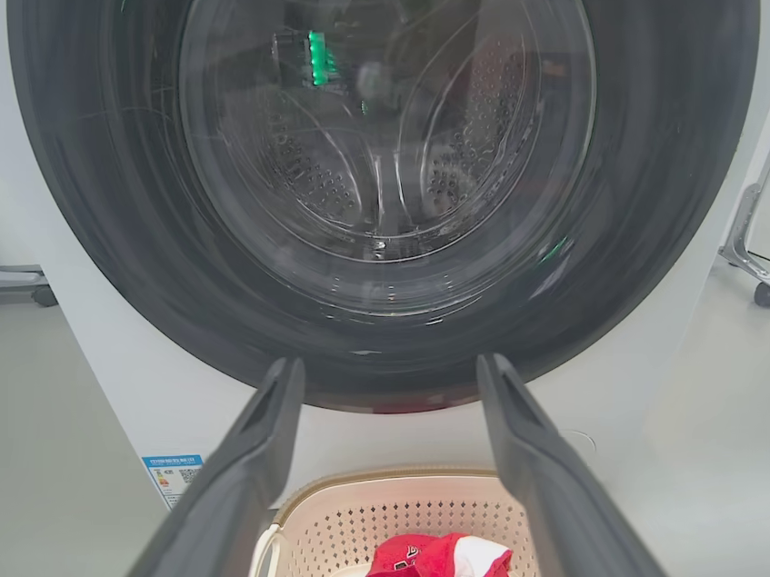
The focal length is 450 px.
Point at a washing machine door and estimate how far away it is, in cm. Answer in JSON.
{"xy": [102, 245], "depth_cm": 31.7}
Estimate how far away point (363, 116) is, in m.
0.353
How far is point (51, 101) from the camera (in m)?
0.277
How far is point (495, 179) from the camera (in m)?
0.370
